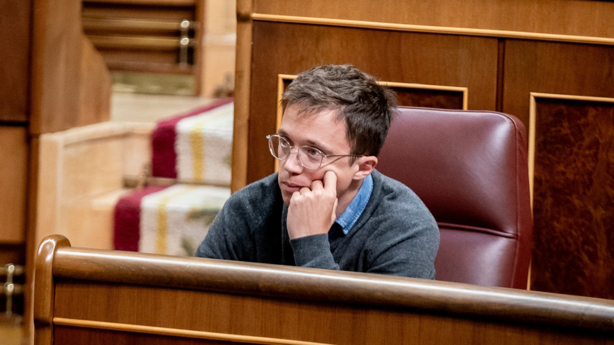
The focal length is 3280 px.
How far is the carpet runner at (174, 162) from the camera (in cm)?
745.7
